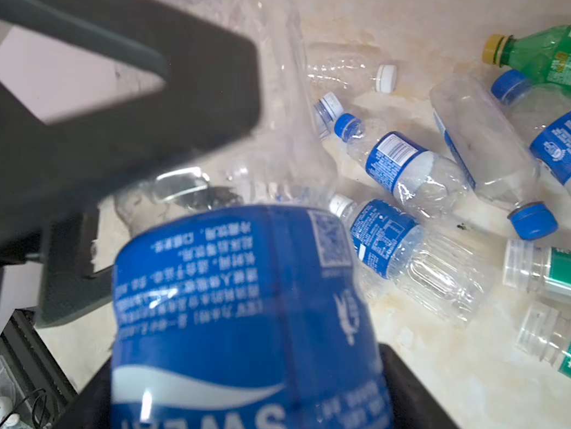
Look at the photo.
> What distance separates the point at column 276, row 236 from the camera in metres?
0.071 m
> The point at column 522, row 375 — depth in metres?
0.353 m
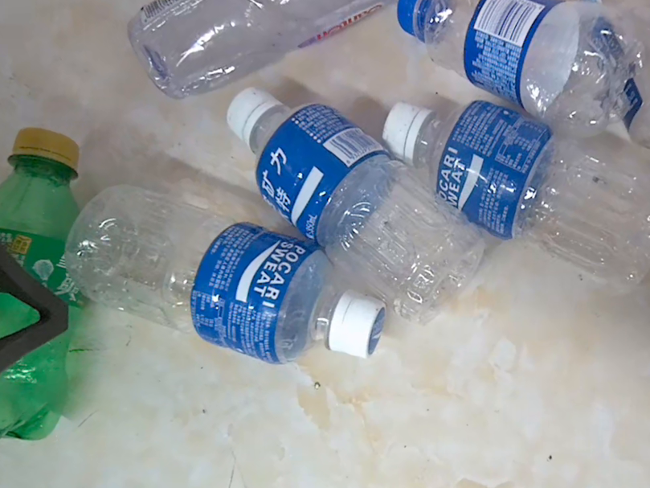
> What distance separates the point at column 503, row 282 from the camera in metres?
0.309 m
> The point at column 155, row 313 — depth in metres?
0.321 m
